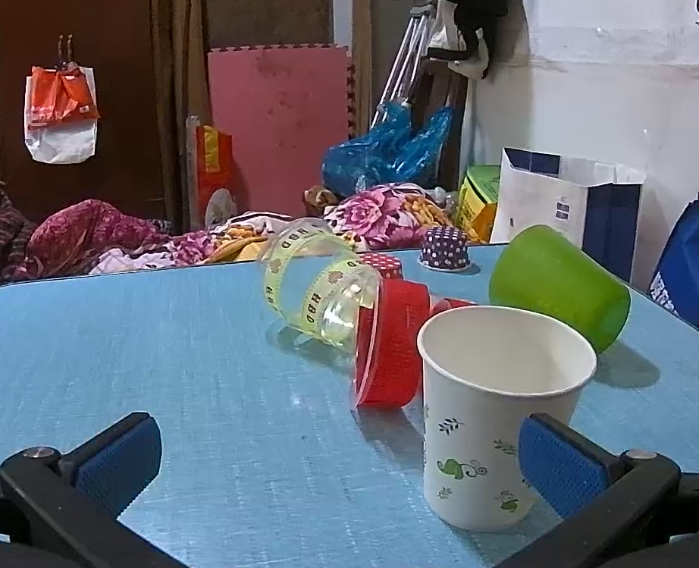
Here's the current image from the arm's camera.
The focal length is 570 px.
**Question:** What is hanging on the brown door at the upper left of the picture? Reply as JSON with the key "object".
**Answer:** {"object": "orange and white bag"}

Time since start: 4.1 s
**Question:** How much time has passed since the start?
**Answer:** 4.1 seconds have passed since the start.

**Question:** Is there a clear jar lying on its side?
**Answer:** Yes, there is.

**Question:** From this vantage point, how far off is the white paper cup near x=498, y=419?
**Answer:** 19.1 cm

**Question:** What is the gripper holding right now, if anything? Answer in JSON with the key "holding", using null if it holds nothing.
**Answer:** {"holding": null}

